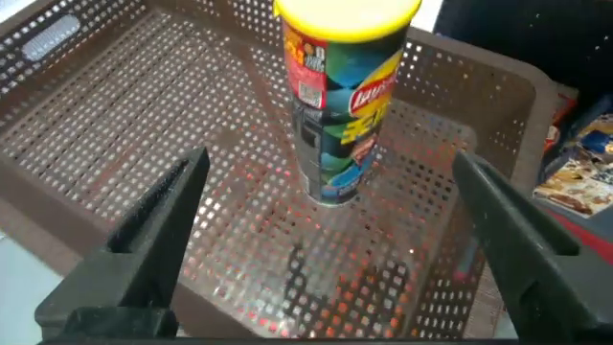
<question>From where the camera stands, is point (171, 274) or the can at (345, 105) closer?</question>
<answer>Point (171, 274).</answer>
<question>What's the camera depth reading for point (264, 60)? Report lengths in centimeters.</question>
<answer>41.2 cm.</answer>
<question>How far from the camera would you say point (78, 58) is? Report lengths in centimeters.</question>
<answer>40.2 cm.</answer>
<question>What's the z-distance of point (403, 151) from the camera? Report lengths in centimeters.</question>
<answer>34.9 cm.</answer>
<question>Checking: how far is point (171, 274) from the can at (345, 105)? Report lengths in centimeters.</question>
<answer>13.7 cm.</answer>
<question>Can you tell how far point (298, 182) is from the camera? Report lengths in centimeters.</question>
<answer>33.4 cm.</answer>
